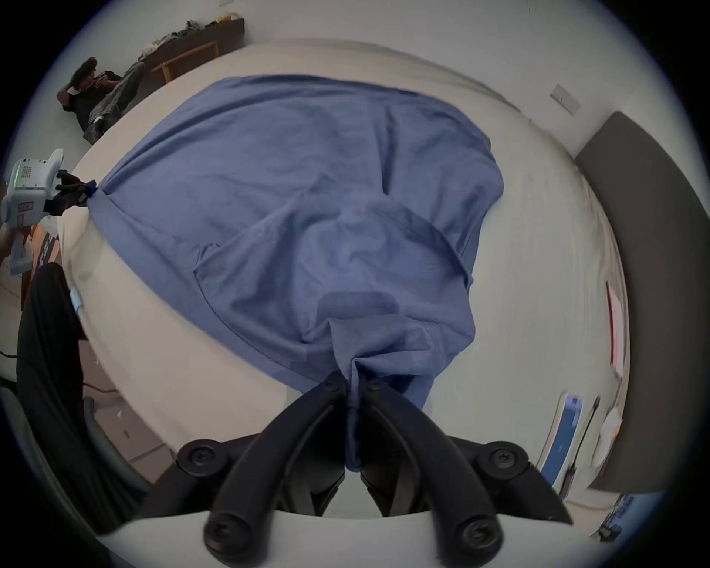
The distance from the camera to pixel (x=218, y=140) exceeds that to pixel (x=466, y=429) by 7.5 centimetres.
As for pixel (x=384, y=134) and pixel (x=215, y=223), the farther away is pixel (x=384, y=134).
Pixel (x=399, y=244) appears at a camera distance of 18.2 centimetres.
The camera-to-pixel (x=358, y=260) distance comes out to 17.2 centimetres.
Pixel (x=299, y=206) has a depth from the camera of 17.7 centimetres.
